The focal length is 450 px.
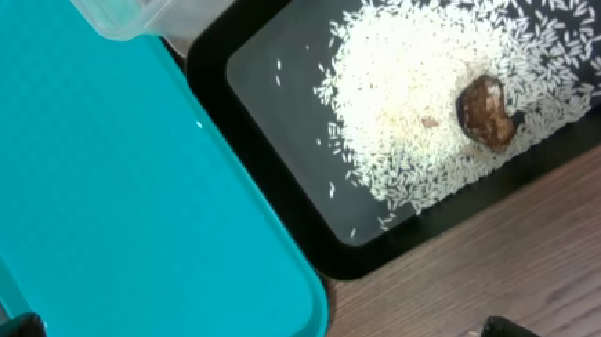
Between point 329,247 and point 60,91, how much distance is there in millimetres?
267

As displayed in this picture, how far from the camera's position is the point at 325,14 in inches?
11.84

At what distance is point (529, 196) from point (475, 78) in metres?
0.08

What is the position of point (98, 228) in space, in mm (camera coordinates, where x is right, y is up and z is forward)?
(-179, -53, 382)

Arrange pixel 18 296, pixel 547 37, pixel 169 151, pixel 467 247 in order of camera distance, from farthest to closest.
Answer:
pixel 18 296 > pixel 169 151 > pixel 467 247 > pixel 547 37

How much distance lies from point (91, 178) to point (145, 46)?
0.13 metres

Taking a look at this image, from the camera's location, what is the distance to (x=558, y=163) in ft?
0.85

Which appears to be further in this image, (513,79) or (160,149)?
(160,149)

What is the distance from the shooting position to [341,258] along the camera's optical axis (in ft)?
1.03

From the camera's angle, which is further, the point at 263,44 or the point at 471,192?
the point at 263,44

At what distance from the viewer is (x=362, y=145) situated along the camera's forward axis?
0.31 meters

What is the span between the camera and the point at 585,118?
0.873ft

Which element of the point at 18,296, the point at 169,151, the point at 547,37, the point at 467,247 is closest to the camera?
the point at 547,37

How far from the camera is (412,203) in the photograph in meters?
0.30

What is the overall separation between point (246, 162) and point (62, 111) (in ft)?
0.61

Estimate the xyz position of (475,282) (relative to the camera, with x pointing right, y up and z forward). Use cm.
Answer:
(11.3, -7.4, 30.1)

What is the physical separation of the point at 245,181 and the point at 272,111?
0.185ft

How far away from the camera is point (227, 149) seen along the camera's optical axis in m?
0.33

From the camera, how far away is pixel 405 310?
1.041ft

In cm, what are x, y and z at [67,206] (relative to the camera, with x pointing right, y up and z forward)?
(-21.3, -3.5, 39.0)

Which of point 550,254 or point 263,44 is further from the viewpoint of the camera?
point 263,44

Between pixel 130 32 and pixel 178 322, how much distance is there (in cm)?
24.7

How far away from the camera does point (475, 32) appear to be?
27.7 centimetres
